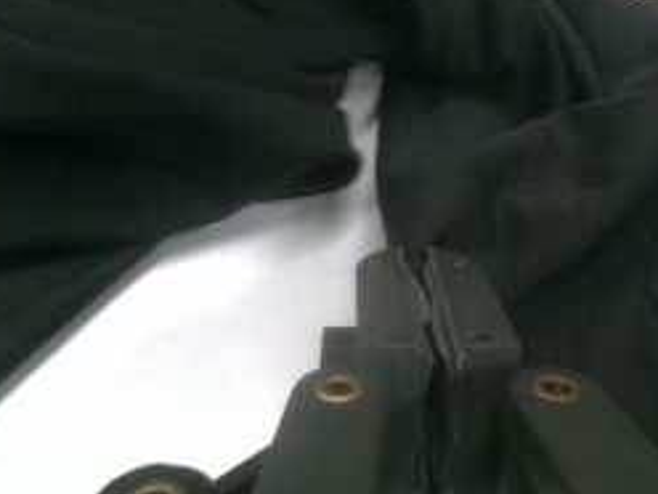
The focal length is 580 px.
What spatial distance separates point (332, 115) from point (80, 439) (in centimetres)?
8.8

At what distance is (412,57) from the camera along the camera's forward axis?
163mm

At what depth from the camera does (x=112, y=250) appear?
0.445 ft

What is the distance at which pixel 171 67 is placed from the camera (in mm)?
125

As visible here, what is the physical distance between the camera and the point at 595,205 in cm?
14.7

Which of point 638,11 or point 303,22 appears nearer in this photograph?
point 303,22

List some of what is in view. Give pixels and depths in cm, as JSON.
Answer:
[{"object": "black garment", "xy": [595, 184], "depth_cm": 15.4}]

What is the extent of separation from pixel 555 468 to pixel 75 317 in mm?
108

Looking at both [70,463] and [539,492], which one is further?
[70,463]

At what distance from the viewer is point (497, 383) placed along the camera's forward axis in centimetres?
7.4

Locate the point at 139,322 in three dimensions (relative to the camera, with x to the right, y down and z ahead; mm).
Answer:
(-43, 17, 132)

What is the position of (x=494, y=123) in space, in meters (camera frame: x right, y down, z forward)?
(0.047, -0.035, 0.163)

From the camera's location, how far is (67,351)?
12.6 centimetres

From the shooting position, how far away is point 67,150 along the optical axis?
12.6 centimetres

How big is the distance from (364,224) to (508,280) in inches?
1.71

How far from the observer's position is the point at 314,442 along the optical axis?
62mm

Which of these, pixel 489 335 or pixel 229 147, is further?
pixel 229 147

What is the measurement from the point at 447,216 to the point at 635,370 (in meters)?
0.057
